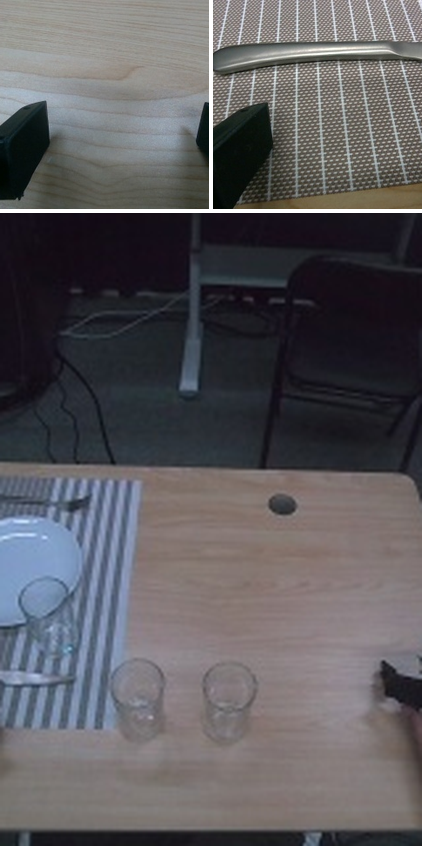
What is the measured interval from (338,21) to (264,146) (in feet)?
0.31

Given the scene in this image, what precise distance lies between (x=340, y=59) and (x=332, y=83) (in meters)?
0.02

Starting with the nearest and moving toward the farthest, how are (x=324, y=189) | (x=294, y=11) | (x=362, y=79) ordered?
(x=324, y=189) < (x=362, y=79) < (x=294, y=11)

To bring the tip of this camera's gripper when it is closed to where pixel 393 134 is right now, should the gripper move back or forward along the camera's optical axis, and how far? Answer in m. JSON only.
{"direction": "back", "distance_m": 0.018}

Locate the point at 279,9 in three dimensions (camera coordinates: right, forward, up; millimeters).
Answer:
(-27, 141, 69)

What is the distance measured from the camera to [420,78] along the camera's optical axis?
4.05 inches

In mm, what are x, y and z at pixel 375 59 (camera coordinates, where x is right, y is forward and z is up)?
(35, 111, 27)

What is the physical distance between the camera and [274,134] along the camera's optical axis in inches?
4.04

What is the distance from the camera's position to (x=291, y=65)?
4.68 inches

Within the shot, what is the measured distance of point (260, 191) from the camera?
3.63 inches

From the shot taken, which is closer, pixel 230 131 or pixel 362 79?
pixel 230 131

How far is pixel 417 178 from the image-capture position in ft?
0.27

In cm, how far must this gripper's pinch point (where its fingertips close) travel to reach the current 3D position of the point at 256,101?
6.1

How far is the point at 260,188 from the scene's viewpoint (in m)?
0.09

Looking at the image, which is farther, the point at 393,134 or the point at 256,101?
the point at 256,101

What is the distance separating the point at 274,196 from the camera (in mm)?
90

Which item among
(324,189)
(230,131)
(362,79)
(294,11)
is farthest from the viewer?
(294,11)

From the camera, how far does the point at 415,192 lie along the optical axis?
0.264 ft

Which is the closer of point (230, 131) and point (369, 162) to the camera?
point (230, 131)

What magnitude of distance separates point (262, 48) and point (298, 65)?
0.02m

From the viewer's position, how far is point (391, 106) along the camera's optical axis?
9.9 centimetres

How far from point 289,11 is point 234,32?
40mm

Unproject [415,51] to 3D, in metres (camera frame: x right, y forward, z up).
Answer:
(0.058, 0.105, 0.032)

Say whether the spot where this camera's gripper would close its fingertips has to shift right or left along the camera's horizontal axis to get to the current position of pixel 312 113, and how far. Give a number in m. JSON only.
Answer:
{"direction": "left", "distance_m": 0.029}

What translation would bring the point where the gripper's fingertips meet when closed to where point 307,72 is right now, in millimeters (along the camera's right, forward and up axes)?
(-32, 5, 27)
